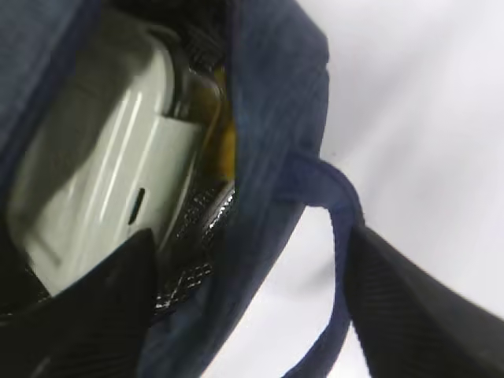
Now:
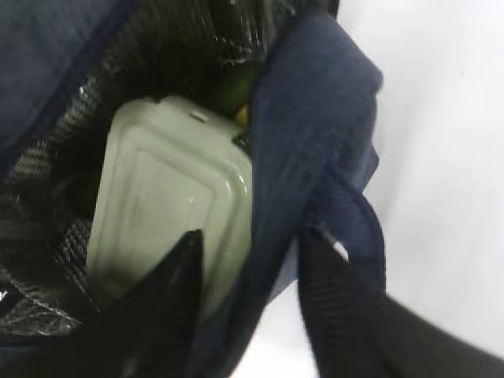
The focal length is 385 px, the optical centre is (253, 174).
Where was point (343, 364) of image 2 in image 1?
on the gripper
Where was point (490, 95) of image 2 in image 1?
out of view
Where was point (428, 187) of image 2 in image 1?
out of view
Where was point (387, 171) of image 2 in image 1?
out of view
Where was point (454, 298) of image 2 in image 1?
out of view
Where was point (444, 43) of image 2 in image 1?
out of view
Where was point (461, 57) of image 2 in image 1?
out of view
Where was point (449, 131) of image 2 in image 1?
out of view
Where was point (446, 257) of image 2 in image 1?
out of view
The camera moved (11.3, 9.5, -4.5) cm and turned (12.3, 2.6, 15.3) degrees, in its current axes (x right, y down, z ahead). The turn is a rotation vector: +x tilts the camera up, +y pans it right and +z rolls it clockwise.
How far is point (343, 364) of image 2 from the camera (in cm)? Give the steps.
In image 1: it moves with the camera, so can't triangulate
Depth by eye ≈ 7.7 cm
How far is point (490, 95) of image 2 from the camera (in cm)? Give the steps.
In image 1: out of view, so can't triangulate
Depth by eye ≈ 31.8 cm
